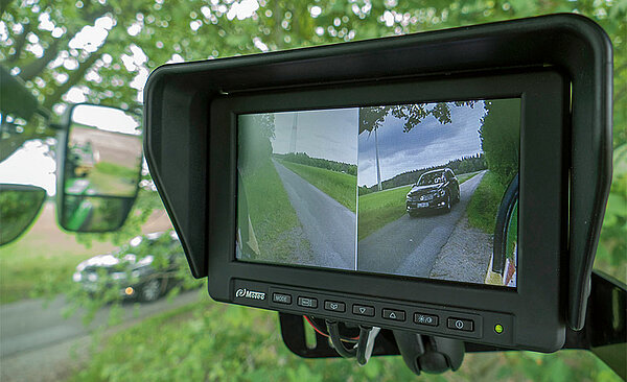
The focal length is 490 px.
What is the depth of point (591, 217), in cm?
21.1
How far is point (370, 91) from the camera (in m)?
0.264
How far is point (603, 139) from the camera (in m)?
0.196
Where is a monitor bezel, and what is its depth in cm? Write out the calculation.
Pixel: (533, 193)
Edge pixels: (207, 177), (567, 209)
Size in the image = √((567 − 207)² + (209 − 177)²) = 361 px
Physical size ≈ 18.0 cm
Depth = focal length × physical size ÷ size in the image = 490 × 18.0 ÷ 361 = 24.4 cm
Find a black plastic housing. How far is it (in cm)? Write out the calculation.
Pixel: (382, 65)
Edge pixels: (144, 140), (608, 162)
Size in the image = √((608 − 144)² + (162 − 140)²) = 465 px
Physical size ≈ 23.3 cm
Depth = focal length × physical size ÷ size in the image = 490 × 23.3 ÷ 465 = 24.6 cm
